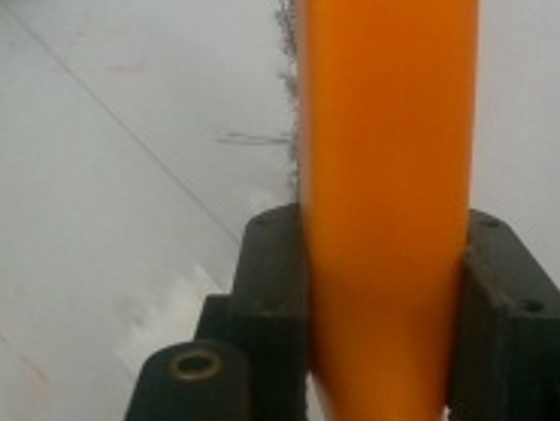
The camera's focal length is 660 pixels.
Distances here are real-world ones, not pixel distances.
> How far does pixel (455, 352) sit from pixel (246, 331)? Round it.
0.03 metres
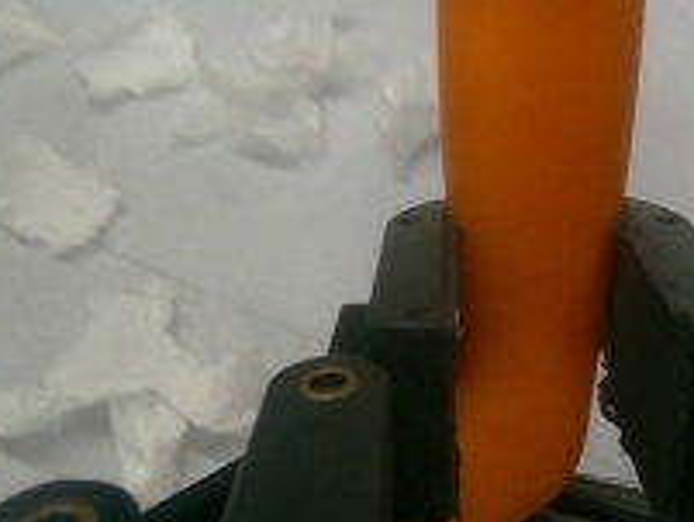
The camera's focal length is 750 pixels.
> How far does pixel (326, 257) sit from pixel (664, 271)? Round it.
0.17 metres
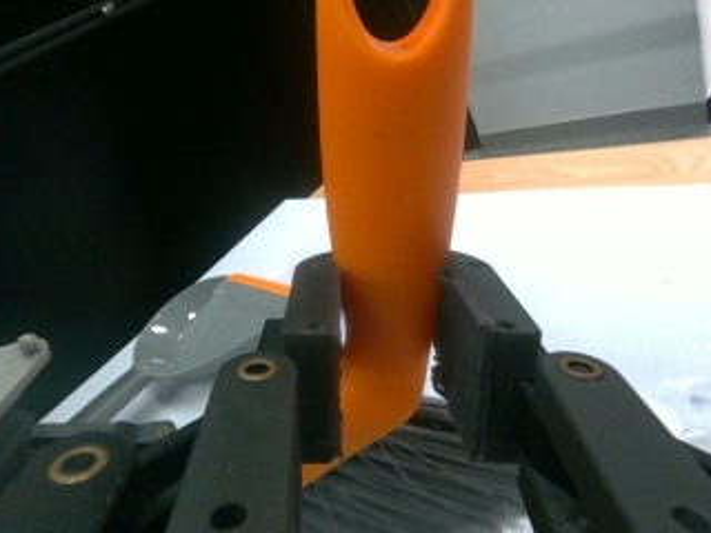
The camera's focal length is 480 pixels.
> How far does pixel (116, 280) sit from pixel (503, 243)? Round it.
0.68 metres
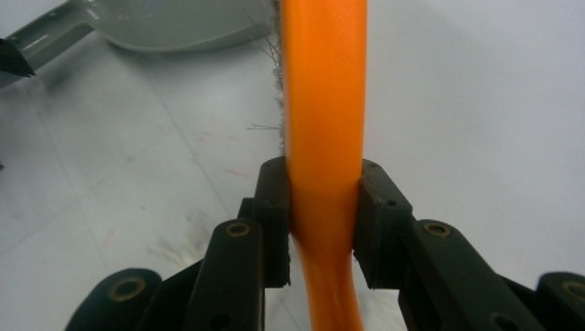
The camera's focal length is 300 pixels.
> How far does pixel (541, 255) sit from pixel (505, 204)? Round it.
0.03 metres
